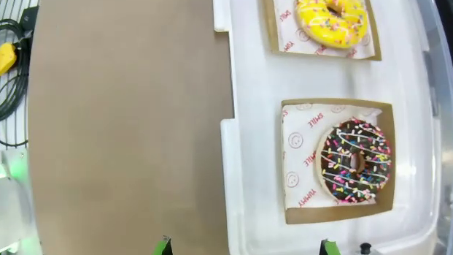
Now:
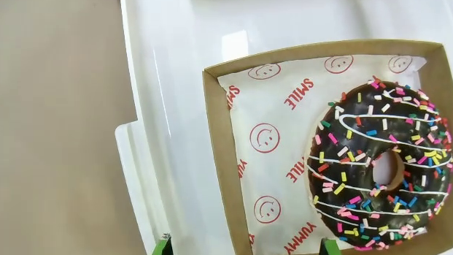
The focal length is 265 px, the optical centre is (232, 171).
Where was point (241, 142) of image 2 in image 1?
[284, 140]
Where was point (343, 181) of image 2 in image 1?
[338, 162]
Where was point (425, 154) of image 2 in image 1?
[376, 156]
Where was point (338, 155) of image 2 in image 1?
[337, 150]
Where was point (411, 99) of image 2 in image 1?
[372, 129]
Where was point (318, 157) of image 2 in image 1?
[327, 150]
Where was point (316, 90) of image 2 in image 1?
[324, 119]
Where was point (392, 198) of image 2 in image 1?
[359, 175]
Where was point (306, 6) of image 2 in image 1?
[325, 74]
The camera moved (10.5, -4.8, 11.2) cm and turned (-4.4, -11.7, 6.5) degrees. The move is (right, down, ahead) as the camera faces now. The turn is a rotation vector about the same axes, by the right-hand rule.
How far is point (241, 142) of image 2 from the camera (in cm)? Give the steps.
Same point in image 1: (284, 140)
Lens distortion: small
Without the rotation = (284, 140) rotated by (4.4, 11.7, -6.5) degrees = (339, 107)
Parallax in x = 339 - 241 = 98 px
Pixels from centre = 339 - 232 = 107 px
Depth = (focal length * move right - pixels from centre * move ahead) / parallax = (265 * 10.5 - 107 * 11.2) / 98 = (2782.5 - 1198.4) / 98 = 1584.1 / 98 = 16.2 cm
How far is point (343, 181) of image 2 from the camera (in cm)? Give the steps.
Same point in image 1: (338, 162)
Lens distortion: too large to triangulate
Depth ~ 12.0 cm
